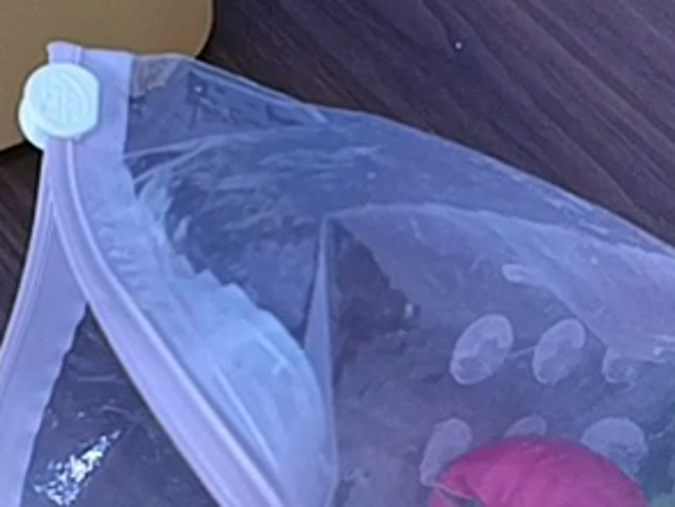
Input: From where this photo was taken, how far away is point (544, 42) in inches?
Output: 14.4
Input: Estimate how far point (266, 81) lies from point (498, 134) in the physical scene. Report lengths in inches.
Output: 4.4
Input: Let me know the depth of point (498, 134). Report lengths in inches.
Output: 13.8
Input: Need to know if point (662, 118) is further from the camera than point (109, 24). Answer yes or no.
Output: yes
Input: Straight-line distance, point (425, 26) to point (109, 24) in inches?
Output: 6.3
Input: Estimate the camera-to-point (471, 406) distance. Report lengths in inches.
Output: 11.8
